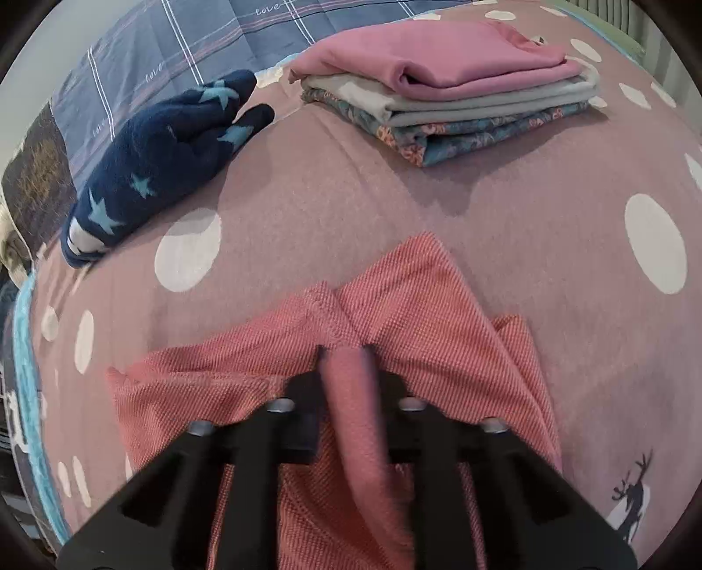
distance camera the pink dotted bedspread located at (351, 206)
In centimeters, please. 15.0 cm
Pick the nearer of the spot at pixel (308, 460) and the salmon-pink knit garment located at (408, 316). The spot at pixel (308, 460)
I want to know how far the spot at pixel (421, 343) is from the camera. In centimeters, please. 10.7 cm
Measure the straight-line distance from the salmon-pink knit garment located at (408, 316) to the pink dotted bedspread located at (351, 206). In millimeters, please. 72 mm
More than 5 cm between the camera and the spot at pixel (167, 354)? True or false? True
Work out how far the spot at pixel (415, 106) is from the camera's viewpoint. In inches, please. 4.3 in
